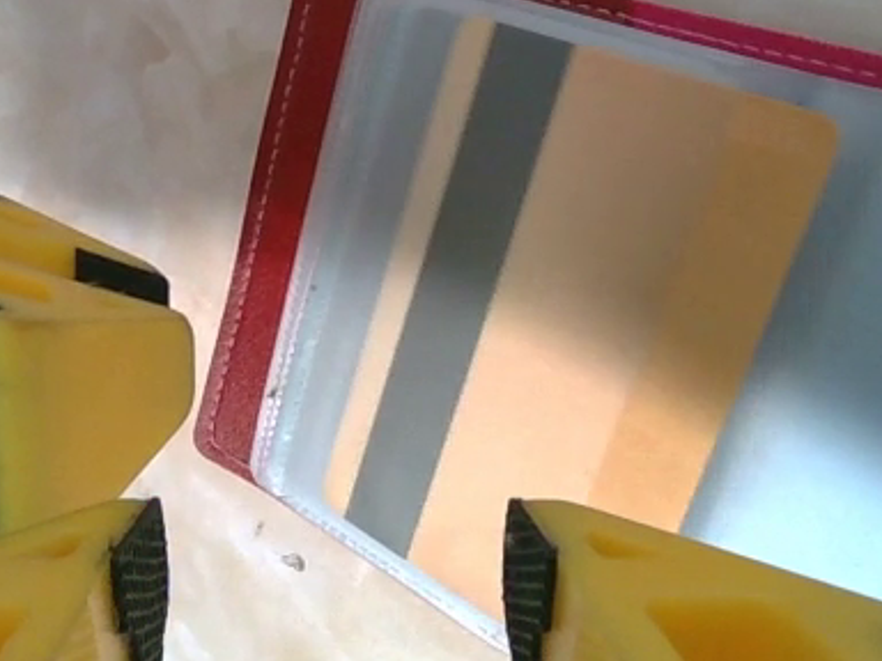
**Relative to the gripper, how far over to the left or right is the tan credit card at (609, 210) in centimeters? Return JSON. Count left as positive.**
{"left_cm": -3.9}

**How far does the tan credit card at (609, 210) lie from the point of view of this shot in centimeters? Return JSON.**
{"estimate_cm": 12.9}

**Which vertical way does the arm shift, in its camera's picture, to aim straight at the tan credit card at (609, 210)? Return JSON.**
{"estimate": "up"}

